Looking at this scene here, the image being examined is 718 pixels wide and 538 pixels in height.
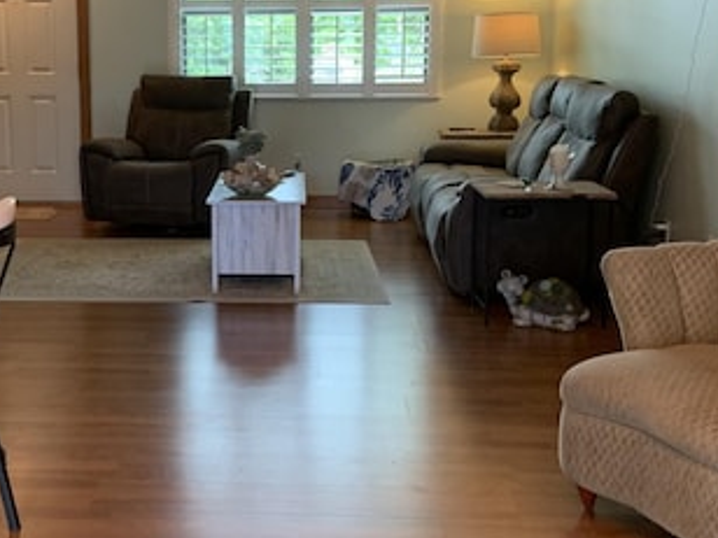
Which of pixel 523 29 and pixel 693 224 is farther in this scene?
pixel 523 29

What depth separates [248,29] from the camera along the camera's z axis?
756cm

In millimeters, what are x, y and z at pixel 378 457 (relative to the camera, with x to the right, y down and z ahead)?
(52, 557, 3343)

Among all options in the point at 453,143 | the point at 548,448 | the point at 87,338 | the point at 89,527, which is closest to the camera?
the point at 89,527

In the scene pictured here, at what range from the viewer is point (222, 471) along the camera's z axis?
3206 mm

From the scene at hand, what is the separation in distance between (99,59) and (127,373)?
401 cm

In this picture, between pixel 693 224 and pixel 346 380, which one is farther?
pixel 693 224

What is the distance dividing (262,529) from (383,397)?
1066 mm

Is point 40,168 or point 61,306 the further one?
point 40,168

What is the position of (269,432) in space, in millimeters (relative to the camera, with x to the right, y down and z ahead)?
(-287, 514, 3511)

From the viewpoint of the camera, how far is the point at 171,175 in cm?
636

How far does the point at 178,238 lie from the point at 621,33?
273 centimetres

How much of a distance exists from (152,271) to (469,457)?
2.66m

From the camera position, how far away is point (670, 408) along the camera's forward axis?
8.75ft

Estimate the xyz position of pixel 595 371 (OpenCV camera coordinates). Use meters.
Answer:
(0.59, 0.26, 2.92)

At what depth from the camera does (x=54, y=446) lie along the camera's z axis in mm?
3336

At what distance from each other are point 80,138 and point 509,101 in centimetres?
294

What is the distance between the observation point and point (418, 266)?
580cm

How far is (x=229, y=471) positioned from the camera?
3208 mm

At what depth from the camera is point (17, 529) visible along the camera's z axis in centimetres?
278

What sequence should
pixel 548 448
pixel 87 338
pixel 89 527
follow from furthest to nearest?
1. pixel 87 338
2. pixel 548 448
3. pixel 89 527

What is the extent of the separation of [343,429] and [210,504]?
666 mm

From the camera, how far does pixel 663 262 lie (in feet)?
10.1
